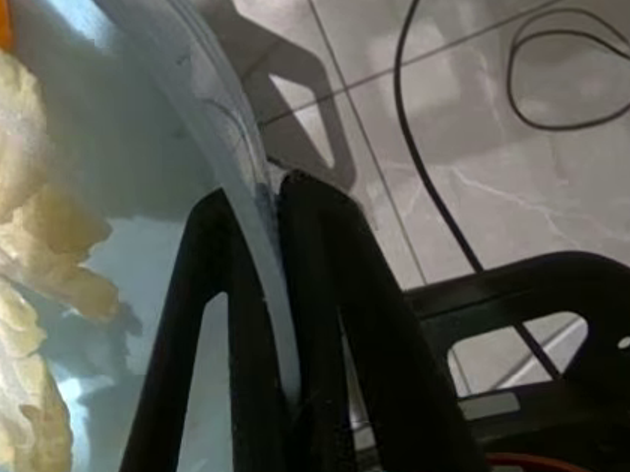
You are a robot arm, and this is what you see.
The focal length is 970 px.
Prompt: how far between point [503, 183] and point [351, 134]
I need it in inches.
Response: Around 7.2 in.

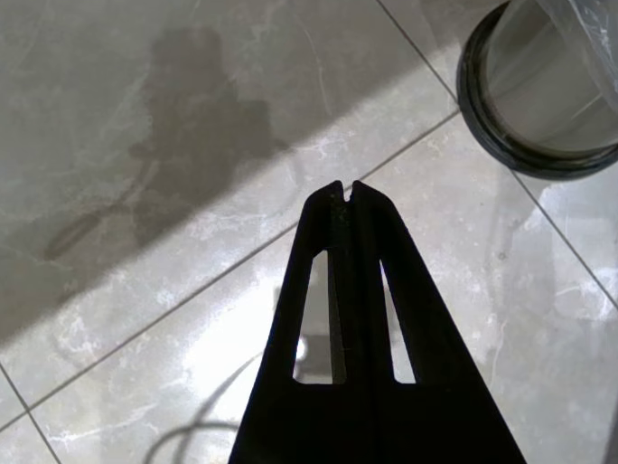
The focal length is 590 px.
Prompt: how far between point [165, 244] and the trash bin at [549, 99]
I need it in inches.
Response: Around 17.0 in.

